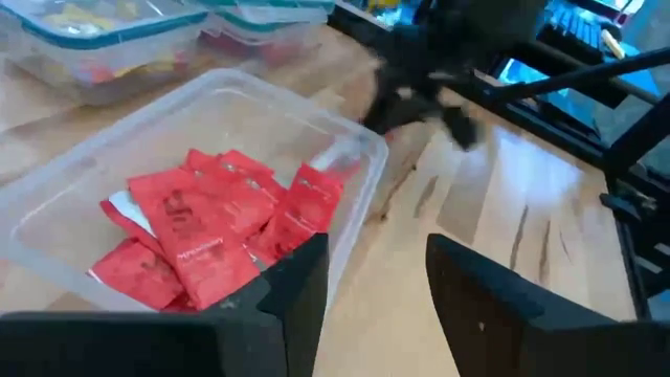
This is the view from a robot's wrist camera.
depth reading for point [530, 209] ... 18 inches
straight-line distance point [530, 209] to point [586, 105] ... 18 inches
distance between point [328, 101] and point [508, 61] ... 26 inches
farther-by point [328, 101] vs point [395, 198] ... 4 inches
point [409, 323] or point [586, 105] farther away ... point [586, 105]
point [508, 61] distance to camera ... 36 inches
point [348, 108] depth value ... 20 inches
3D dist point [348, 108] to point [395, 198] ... 7 inches
